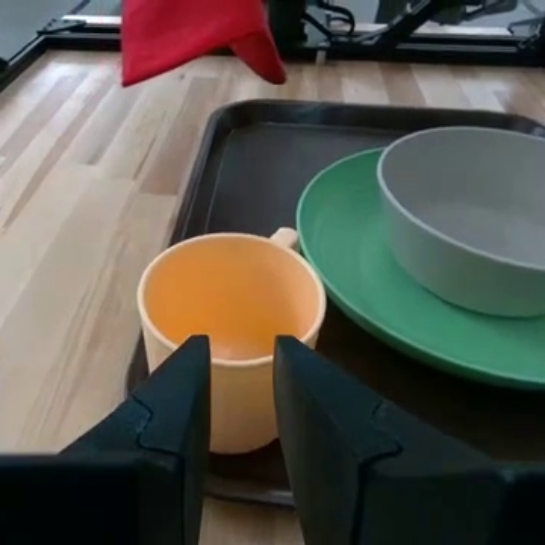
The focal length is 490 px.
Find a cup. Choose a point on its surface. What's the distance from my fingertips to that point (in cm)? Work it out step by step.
Where the fingertips would meet: at (249, 363), depth ≈ 11.0 cm
Cup: at (232, 288), depth ≈ 27.2 cm
Forward = object depth - fingertip depth = 27.2 - 11.0 = 16.2 cm
Right of the fingertips ≈ 0.6 cm
Down from the fingertips ≈ -1.3 cm
Distance = sqrt(forward^2 + right^2 + down^2) = sqrt(16.2^2 + 0.6^2 + (-1.3)^2) = 16.3 cm
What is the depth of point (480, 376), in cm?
25.8
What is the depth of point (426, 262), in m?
0.308
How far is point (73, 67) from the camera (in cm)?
69.8
